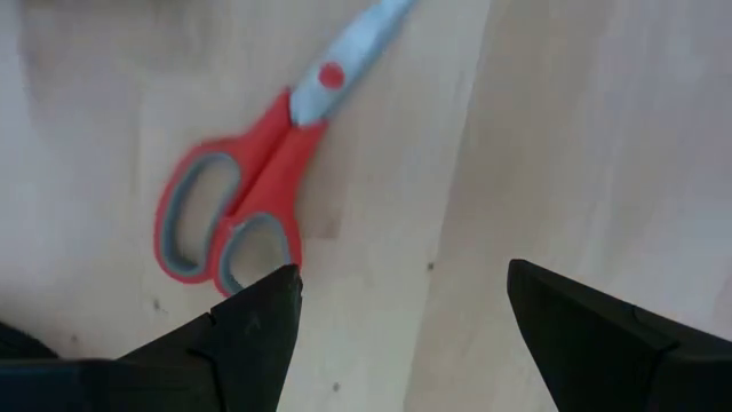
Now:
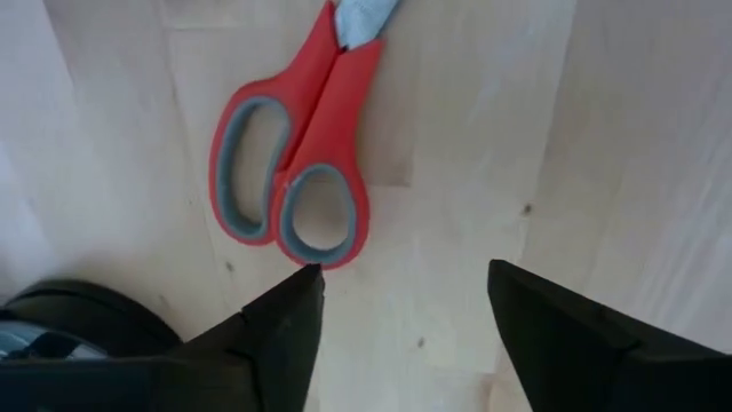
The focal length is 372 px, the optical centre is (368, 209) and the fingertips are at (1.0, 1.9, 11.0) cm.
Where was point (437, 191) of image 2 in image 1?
[360, 246]
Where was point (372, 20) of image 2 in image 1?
[320, 104]
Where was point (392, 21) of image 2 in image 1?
[337, 106]
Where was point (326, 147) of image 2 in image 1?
[271, 199]
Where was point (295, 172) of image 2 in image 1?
[241, 217]
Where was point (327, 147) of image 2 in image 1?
[272, 199]
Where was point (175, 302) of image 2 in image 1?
[88, 343]
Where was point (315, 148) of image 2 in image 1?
[261, 198]
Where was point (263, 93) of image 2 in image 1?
[218, 150]
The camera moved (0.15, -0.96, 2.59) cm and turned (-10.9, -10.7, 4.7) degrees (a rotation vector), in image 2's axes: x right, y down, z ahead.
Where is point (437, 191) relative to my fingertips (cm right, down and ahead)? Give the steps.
In image 1: (360, 246)
Lens distortion: small
Corrected for the turn = (360, 246) rotated by (10.9, 10.7, -4.7) degrees = (430, 173)
Disparity in y = 173 - 191 = -18 px
Pixels from centre = 173 - 209 = -36 px
Depth = (focal length · move down - pixels from centre · move ahead) / disparity = (372 · (-0.96) - (-36) · 2.59) / (-18) = (-357.12 - (-93.24)) / (-18) = -263.88 / (-18) = 14.7 cm
Right of the camera = (x - centre x) · depth / focal length = (437 - 368) · 14.7 / 372 = 2.7 cm
Down from the camera = (y - centre y) · depth / focal length = (191 - 209) · 14.7 / 372 = -0.7 cm
From the fingertips = (right, down, depth) - fingertips = (2.7, -0.7, 14.7) - (1.0, 1.9, 11.0) = (1.7, -2.6, 3.7) cm
Is that point where the fingertips would close? no
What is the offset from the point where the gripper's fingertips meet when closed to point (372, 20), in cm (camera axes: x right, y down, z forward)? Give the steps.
In image 1: (320, 104)
Lens distortion: small
Corrected for the turn = (320, 104) rotated by (10.9, 10.7, -4.7) degrees = (377, 25)
Disparity in x = 377 - 372 = 5 px, too small to triangulate
Estimated depth ≈ 11.3 cm
Right of the camera = (x - centre x) · depth / focal length = (372 - 368) · 11.3 / 372 = 0.1 cm
Down from the camera = (y - centre y) · depth / focal length = (20 - 209) · 11.3 / 372 = -5.7 cm
From the fingertips = (right, down, depth) - fingertips = (0.1, -5.7, 11.3) - (1.0, 1.9, 11.0) = (-0.9, -7.6, 0.3) cm
Is that point where the fingertips would close? no
